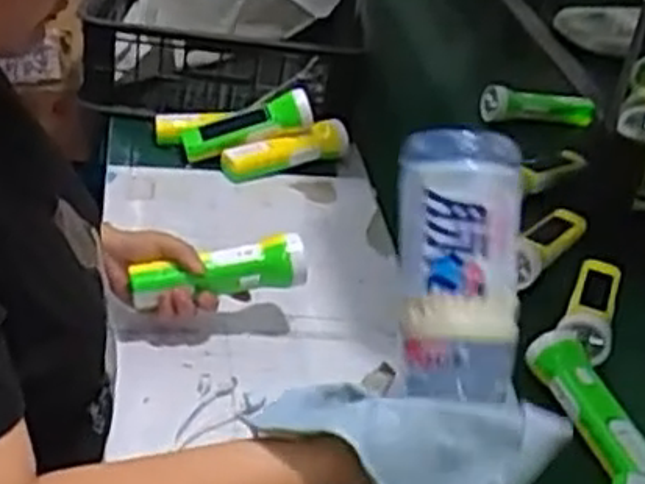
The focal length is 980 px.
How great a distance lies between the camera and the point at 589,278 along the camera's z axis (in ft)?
3.690

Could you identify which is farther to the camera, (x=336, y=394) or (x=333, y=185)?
(x=333, y=185)

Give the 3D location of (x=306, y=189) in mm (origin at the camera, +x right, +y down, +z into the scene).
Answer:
(-22, -69, 1286)

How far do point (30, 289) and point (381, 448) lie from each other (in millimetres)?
252

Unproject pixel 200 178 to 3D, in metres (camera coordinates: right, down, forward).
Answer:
(-0.159, -0.083, 1.265)

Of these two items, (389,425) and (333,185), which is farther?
(333,185)

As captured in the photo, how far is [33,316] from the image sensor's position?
64.5cm

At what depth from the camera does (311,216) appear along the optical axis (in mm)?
1246

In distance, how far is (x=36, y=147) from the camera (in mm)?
803

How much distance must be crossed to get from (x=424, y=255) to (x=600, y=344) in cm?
50.1

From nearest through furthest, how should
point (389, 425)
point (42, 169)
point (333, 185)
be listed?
point (389, 425) < point (42, 169) < point (333, 185)

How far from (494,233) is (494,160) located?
0.158 ft

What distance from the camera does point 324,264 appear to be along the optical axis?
1188 millimetres

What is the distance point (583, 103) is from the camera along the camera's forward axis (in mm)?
1544

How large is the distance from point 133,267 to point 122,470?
0.374 m

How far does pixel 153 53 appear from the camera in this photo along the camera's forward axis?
140.8cm

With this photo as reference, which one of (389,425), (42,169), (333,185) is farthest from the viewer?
(333,185)

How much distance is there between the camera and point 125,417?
88.8 centimetres

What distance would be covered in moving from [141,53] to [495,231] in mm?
912

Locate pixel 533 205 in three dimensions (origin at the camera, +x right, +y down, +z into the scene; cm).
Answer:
(27.3, -4.8, 132.3)

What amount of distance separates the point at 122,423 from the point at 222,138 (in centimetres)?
51.0

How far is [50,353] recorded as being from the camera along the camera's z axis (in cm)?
67.9
